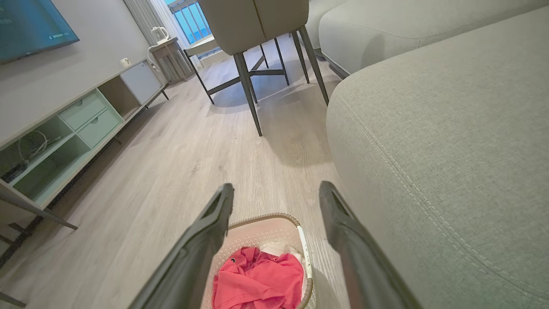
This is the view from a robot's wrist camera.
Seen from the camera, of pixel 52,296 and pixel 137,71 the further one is pixel 137,71.
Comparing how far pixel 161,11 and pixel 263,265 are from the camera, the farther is pixel 161,11.
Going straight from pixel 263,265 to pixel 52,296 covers 94.9 cm.
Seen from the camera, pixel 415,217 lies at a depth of 22.9 cm.
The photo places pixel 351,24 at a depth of 91.5 cm.
